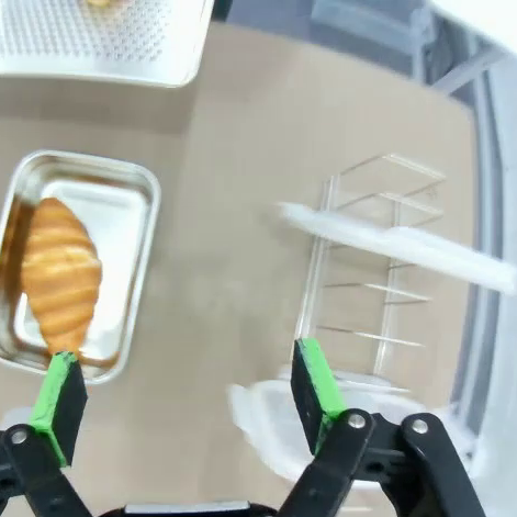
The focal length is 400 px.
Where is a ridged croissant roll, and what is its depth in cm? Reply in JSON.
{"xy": [62, 268], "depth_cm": 32.1}
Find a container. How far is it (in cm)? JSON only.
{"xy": [113, 194], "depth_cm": 36.7}
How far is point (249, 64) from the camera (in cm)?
38.5
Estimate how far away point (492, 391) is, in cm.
123.1
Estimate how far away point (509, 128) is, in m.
1.271
